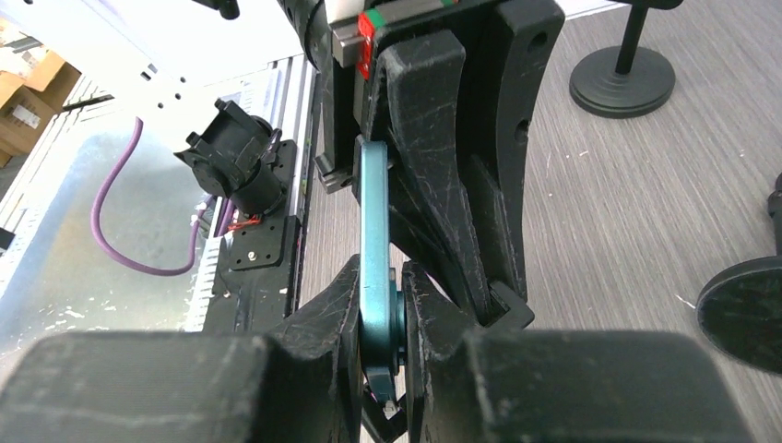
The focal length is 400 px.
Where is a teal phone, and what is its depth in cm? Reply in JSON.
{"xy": [373, 230], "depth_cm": 10.4}
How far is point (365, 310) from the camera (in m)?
0.095
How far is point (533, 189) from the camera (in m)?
0.441
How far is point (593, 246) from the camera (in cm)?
39.0
